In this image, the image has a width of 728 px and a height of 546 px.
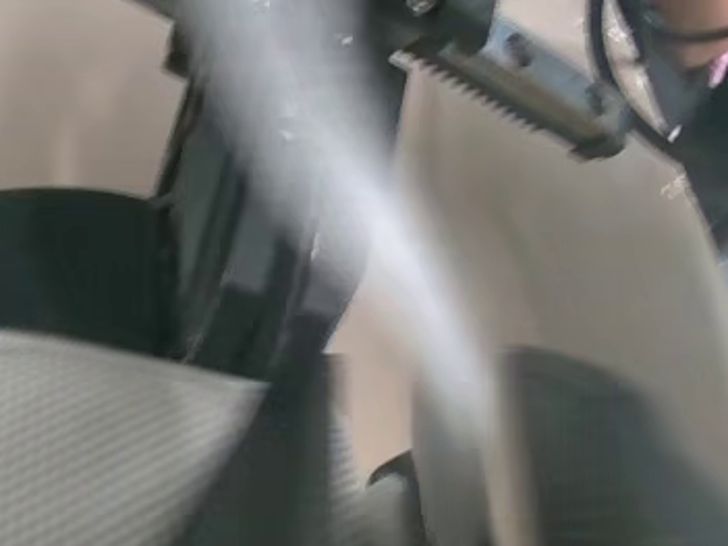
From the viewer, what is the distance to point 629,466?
69 millimetres

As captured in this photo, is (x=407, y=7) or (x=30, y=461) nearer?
(x=30, y=461)

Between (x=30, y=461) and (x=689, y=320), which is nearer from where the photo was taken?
(x=30, y=461)

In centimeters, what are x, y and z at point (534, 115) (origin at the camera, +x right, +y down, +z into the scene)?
(3.0, -2.7, 14.5)

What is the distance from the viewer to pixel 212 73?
0.120 metres

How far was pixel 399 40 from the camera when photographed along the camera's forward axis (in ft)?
0.401

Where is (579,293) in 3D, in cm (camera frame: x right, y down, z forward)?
(7.1, 0.7, 27.1)

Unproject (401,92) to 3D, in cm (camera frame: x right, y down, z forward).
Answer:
(0.6, -2.8, 13.1)

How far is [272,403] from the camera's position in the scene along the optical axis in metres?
0.094

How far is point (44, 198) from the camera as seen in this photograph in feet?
0.440

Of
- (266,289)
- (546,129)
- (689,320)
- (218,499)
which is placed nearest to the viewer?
(218,499)

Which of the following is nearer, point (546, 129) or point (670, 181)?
point (546, 129)

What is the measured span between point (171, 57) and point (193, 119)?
0.029 metres

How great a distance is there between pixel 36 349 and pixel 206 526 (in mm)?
38

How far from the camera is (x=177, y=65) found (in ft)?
0.467

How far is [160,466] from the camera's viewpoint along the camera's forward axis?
8.9 cm

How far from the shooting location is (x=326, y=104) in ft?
0.355

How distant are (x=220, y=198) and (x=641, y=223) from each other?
9.06 inches

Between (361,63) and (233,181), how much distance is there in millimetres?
26

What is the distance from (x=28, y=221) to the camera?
0.129 m

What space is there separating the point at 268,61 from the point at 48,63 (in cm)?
12.5

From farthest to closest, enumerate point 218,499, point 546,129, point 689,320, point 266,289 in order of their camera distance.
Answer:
point 689,320 > point 546,129 > point 266,289 > point 218,499
